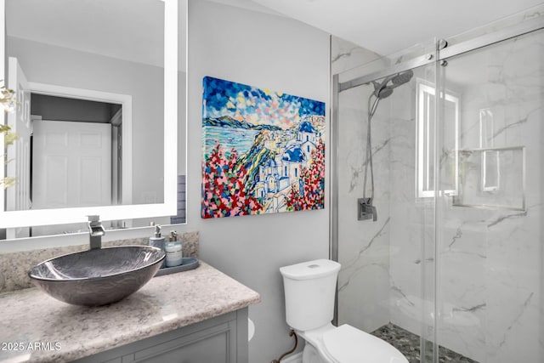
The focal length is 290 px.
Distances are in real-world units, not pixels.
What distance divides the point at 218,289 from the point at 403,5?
1.96 metres

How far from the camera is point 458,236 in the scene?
5.78 feet

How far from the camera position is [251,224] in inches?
70.7

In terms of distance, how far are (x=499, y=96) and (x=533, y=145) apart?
319 millimetres

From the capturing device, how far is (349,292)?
2139mm

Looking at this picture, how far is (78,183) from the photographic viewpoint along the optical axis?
130 centimetres

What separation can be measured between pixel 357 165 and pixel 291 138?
535 millimetres

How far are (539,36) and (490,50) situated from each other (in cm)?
19

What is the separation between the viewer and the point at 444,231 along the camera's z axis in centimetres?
174

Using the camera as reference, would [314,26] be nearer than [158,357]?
No

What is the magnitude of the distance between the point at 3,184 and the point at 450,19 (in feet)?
8.62

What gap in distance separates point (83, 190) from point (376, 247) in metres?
1.78

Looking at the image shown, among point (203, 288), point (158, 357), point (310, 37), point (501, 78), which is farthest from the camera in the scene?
point (310, 37)

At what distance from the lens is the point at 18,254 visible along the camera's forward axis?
1.13 m

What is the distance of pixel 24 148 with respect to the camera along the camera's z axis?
118 cm

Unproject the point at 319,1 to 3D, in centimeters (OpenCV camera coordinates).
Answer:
(29, -111, 179)

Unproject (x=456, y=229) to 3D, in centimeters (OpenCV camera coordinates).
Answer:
(112, 29, 176)

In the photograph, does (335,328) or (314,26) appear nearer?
(335,328)

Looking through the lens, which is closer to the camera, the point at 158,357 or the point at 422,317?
the point at 158,357

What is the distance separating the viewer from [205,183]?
1582 mm

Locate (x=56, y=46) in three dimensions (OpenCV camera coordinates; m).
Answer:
(-0.92, -0.58, 1.24)

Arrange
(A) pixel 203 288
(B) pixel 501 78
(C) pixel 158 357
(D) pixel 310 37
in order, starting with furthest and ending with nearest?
(D) pixel 310 37, (B) pixel 501 78, (A) pixel 203 288, (C) pixel 158 357

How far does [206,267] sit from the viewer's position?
1.40m
